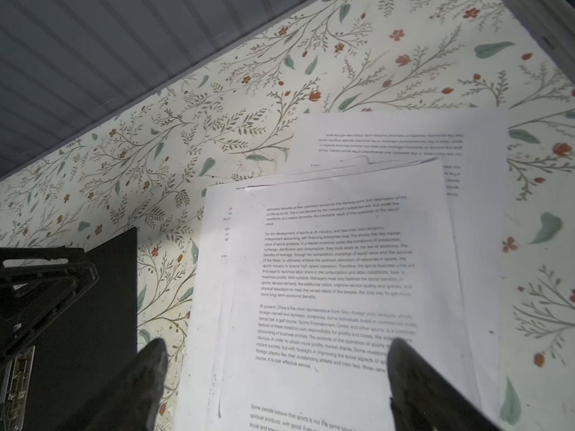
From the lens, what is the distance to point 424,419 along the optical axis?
0.083m

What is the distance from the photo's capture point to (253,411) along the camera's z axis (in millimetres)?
236

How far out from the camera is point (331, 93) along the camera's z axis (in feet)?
1.048

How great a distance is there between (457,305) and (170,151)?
0.408 meters

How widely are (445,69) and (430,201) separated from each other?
0.472 feet

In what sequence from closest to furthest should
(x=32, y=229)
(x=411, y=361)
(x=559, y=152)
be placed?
(x=411, y=361) → (x=559, y=152) → (x=32, y=229)

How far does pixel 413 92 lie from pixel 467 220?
142mm

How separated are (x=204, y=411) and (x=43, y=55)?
0.594 metres

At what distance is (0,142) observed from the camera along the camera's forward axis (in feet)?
1.878

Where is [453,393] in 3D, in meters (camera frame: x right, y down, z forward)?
(0.045, 0.045, 0.072)

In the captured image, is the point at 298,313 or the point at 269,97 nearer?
the point at 298,313

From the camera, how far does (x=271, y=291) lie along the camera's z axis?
266mm

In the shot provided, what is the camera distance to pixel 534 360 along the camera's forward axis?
0.184m

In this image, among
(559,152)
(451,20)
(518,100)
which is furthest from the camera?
(451,20)

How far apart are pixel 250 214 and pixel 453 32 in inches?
11.71

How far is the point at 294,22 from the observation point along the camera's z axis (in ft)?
1.274

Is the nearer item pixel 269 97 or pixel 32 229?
pixel 269 97

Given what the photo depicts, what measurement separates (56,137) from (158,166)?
0.412 m

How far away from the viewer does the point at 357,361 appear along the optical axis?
219 mm

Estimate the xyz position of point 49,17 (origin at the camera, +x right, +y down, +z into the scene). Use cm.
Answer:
(-37.8, -29.5, 38.1)

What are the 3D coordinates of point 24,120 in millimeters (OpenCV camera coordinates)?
(-579, -197, 533)

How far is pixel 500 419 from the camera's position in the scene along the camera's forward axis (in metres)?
0.181

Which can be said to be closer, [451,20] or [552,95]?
[552,95]
